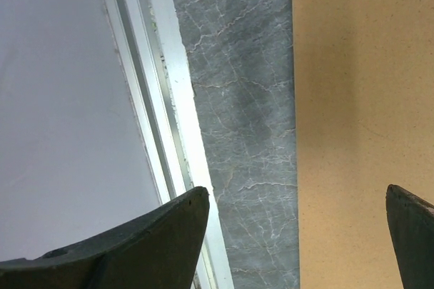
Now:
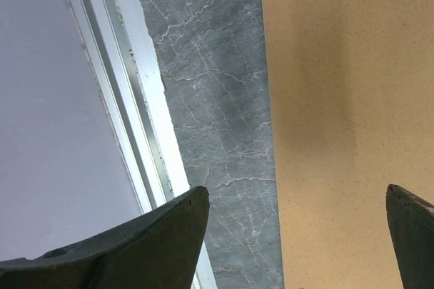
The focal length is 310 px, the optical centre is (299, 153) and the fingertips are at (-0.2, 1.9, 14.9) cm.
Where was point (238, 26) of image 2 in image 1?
[268, 38]
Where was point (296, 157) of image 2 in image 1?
[318, 164]
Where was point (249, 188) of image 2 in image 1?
[270, 192]
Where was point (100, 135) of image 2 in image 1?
[126, 135]
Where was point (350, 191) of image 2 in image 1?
[369, 199]
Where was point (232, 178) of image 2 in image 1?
[255, 182]
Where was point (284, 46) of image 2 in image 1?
[311, 58]
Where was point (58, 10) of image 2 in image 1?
[95, 16]
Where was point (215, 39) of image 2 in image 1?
[245, 49]
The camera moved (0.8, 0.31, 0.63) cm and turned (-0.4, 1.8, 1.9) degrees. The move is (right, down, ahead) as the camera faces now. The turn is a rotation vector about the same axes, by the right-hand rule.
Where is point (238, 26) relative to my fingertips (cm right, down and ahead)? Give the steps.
In image 1: (268, 38)
Lens distortion: small
With the camera's turn undone = (268, 38) rotated by (0.4, -1.8, -1.9) degrees = (254, 36)
Shift in x = 254 - 238 = 16 px
Pixels from centre = 254 - 299 = -45 px
Depth = (focal length * move right - pixels from centre * move ahead) / shift = (310 * 0.8 - (-45) * 0.63) / 16 = (248 - (-28.35)) / 16 = 276.35 / 16 = 17.3 cm
Right of the camera = (x - centre x) * depth / focal length = (238 - 299) * 17.3 / 310 = -3.4 cm
Down from the camera = (y - centre y) * depth / focal length = (26 - 153) * 17.3 / 310 = -7.1 cm
From the fingertips = (right, down, depth) - fingertips = (-3.4, -7.1, 17.3) - (-0.2, 1.9, 14.9) = (-3.2, -9.0, 2.4) cm
Between the fingers? no
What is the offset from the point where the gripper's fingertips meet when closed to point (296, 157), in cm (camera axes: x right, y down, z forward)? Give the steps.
In image 1: (318, 164)
Lens distortion: small
With the camera's turn undone = (318, 164) rotated by (0.4, -1.8, -1.9) degrees = (309, 161)
Shift in x = 309 - 296 = 13 px
Pixels from centre = 309 - 299 = 10 px
Depth = (focal length * move right - pixels from centre * move ahead) / shift = (310 * 0.8 - 10 * 0.63) / 13 = (248 - 6.3) / 13 = 241.7 / 13 = 18.6 cm
Right of the camera = (x - centre x) * depth / focal length = (296 - 299) * 18.6 / 310 = -0.2 cm
Down from the camera = (y - centre y) * depth / focal length = (157 - 153) * 18.6 / 310 = 0.2 cm
From the fingertips = (right, down, depth) - fingertips = (-0.2, 0.2, 18.6) - (-0.2, 1.9, 14.9) = (0.0, -1.7, 3.7) cm
Between the fingers? no
